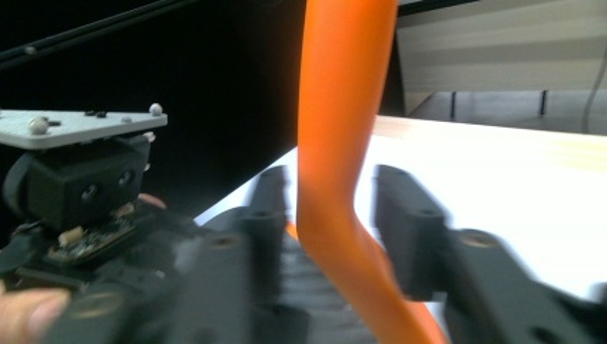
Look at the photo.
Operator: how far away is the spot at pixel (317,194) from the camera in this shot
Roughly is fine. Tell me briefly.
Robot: Looking through the camera, the spot at pixel (317,194) is about 9 centimeters away.
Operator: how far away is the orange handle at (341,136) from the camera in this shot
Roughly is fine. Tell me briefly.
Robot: Looking through the camera, the orange handle at (341,136) is about 8 centimeters away.
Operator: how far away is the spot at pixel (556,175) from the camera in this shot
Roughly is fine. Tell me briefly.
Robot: Looking through the camera, the spot at pixel (556,175) is about 31 centimeters away.
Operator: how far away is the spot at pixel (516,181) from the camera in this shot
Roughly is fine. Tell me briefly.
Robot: Looking through the camera, the spot at pixel (516,181) is about 32 centimeters away.
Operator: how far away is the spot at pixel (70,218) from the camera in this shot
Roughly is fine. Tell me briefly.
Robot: Looking through the camera, the spot at pixel (70,218) is about 14 centimeters away.
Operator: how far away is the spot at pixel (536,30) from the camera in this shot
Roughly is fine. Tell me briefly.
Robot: Looking through the camera, the spot at pixel (536,30) is about 111 centimeters away.
